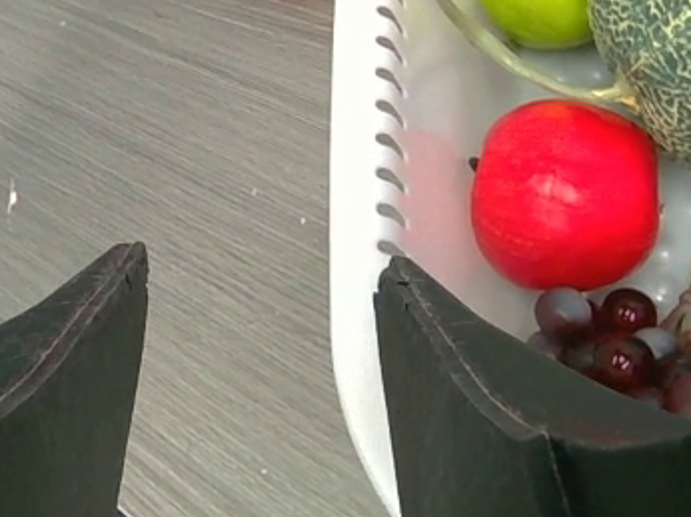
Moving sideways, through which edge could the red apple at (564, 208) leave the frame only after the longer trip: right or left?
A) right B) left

B

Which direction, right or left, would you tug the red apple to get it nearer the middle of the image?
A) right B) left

B

